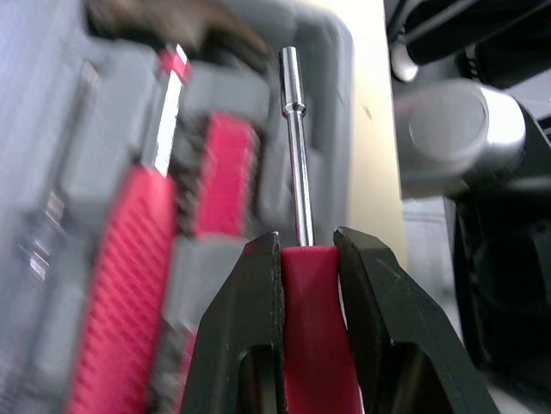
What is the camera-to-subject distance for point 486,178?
10.01 inches

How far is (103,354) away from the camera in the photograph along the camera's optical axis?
0.317 ft

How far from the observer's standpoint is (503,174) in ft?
0.819

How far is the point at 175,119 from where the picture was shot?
0.407ft

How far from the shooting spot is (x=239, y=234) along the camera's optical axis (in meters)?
0.115

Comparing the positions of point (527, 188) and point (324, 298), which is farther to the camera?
point (527, 188)

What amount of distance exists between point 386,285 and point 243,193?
65mm

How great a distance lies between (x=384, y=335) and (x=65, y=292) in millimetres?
96

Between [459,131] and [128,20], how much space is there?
22.7 centimetres

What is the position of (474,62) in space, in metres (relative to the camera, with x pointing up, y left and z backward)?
(0.483, -0.651, -1.096)

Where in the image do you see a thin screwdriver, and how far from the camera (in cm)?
(296, 155), 11.3 cm

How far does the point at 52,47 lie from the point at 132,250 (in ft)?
0.259

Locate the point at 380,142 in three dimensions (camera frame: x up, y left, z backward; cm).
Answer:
(3.0, -4.6, -15.1)

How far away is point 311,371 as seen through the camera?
77mm

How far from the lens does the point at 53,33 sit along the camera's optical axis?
0.120 m

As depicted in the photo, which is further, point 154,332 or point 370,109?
point 370,109

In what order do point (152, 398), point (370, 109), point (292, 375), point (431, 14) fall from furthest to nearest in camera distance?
point (431, 14)
point (370, 109)
point (152, 398)
point (292, 375)

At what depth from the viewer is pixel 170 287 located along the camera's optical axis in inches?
4.27
